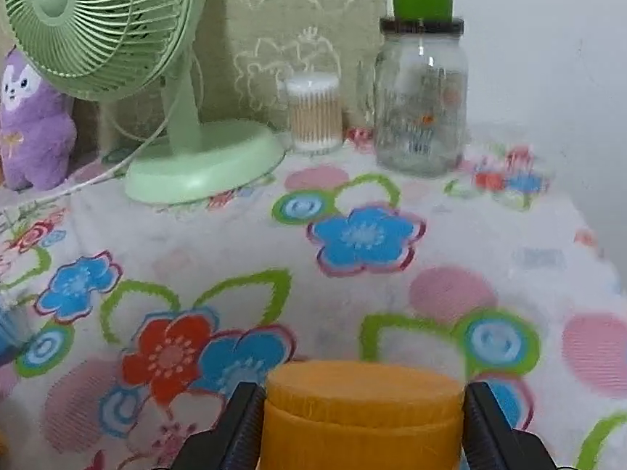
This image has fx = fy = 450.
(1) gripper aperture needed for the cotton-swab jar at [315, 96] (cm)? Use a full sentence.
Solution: The physical width of the cotton-swab jar at [315, 96] comes out to 5.4 centimetres.
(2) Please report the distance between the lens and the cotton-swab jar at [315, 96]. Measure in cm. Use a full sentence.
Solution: Relative to the camera, the cotton-swab jar at [315, 96] sits at a depth of 41.1 centimetres.
